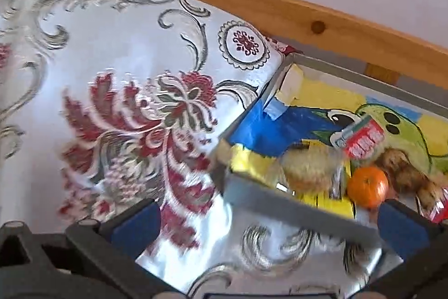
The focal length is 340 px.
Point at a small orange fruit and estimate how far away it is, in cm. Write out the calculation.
Location: (367, 188)
Edges: (349, 198), (386, 176)
Apparent span = sqrt((386 - 349)^2 + (198 - 176)^2) = 43 px
Physical span: about 3.9 cm
Distance from the camera = focal length * physical span / apparent span = 340 * 3.9 / 43 = 30.8 cm
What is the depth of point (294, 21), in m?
0.441
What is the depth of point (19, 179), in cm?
18.2
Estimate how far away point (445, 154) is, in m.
0.409
